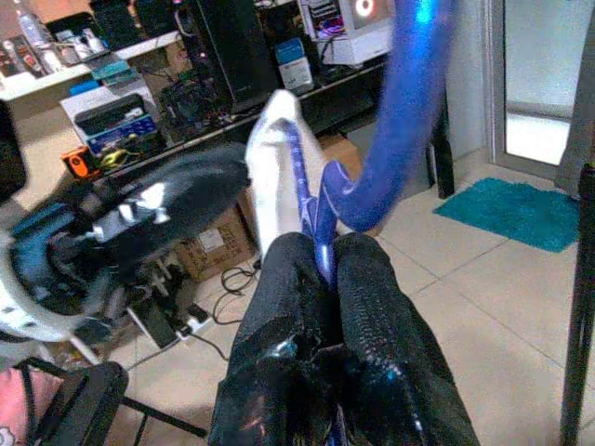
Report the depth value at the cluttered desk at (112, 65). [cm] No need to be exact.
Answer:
132
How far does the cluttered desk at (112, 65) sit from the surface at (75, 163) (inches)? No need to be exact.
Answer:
19
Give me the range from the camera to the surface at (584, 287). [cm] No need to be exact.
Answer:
43
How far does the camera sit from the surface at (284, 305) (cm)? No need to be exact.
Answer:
7
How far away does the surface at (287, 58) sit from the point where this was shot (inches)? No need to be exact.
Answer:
49
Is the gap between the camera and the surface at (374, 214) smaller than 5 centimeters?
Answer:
No.
